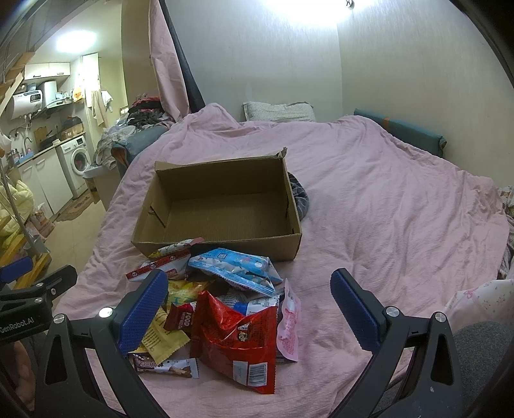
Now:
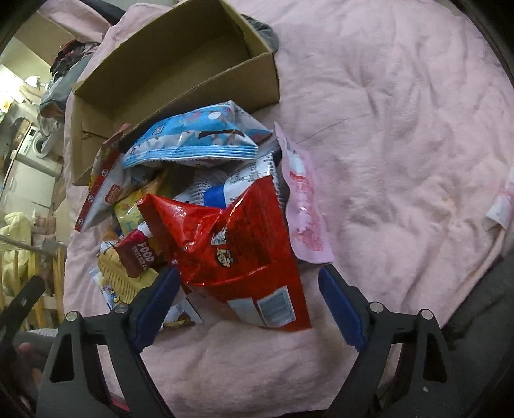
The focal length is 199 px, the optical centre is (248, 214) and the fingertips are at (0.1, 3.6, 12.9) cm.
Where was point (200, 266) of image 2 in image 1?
[227, 337]
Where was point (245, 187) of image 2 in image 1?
[261, 308]
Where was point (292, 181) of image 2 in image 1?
[285, 313]
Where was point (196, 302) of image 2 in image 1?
[199, 364]
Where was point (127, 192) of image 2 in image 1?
[178, 277]
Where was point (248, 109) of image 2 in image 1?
[273, 261]
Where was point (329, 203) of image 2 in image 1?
[304, 331]
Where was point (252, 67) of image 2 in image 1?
[287, 239]
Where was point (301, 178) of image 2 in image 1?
[291, 313]
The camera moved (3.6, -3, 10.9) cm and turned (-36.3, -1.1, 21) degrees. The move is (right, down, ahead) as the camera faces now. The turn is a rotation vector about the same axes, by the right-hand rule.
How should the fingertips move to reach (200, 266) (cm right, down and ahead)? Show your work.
In image 1: (227, 337)
Lens distortion: too large to triangulate
Depth ~ 10.6 cm
Right of the camera ~ -2.7 cm
Down from the camera ~ 2.9 cm
From the fingertips = (right, down, depth) - fingertips = (-2.7, 2.9, 10.6) - (0.1, 3.6, 12.9) = (-2.8, -0.7, -2.3) cm
Between the fingers? maybe
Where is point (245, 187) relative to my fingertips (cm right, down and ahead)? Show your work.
In image 1: (261, 308)
Lens distortion: too large to triangulate
Depth ~ 13.6 cm
Right of the camera = (x - centre x) * depth / focal length = (245 - 248) * 13.6 / 199 = -0.2 cm
Down from the camera = (y - centre y) * depth / focal length = (187 - 214) * 13.6 / 199 = -1.8 cm
From the fingertips = (right, down, depth) - fingertips = (-0.2, -1.8, 13.6) - (0.1, 3.6, 12.9) = (-0.3, -5.4, 0.7) cm
Between the fingers? no
